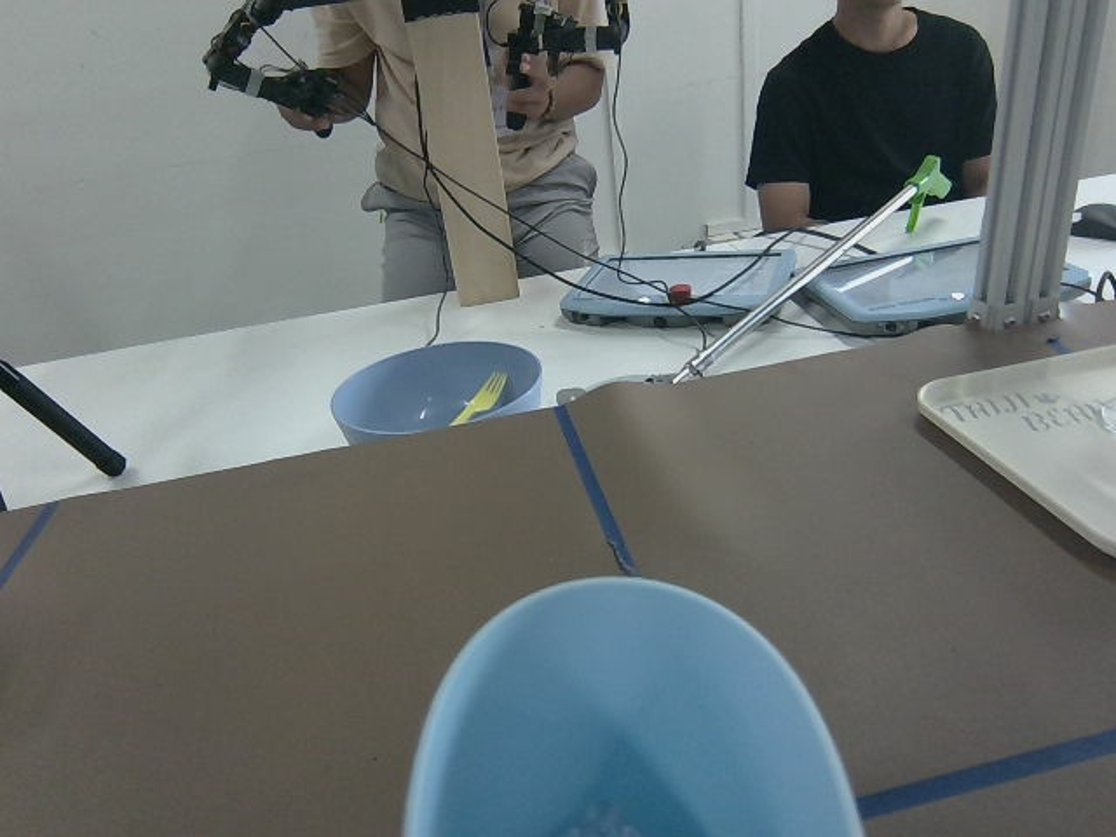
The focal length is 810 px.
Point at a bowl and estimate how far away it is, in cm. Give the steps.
Position in the image: (412, 391)
Edges: (332, 406), (540, 367)
Span in pixels = √((540 - 332)² + (406 - 367)²) = 212 px
Real span ≈ 19.5 cm
Distance = focal length · real span / span in pixels = 810 · 19.5 / 212 = 74.5 cm
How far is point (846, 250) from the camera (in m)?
1.066
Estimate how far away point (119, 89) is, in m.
2.061
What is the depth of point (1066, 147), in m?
0.610
